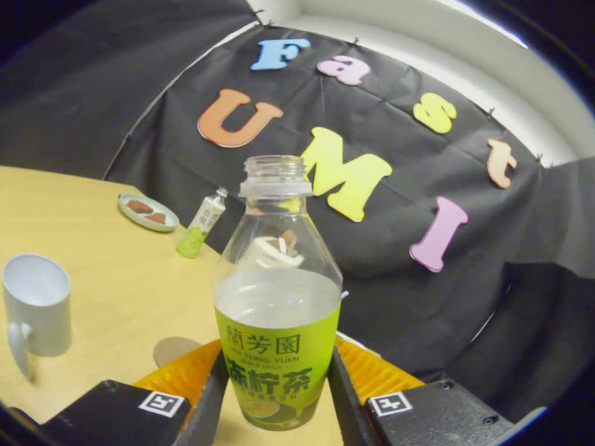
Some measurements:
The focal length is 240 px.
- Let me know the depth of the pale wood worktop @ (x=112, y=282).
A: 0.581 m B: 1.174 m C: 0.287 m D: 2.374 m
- C: 0.287 m
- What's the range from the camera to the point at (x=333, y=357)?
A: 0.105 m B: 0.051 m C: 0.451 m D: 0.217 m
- A: 0.105 m
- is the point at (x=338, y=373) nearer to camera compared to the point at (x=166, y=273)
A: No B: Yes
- B: Yes
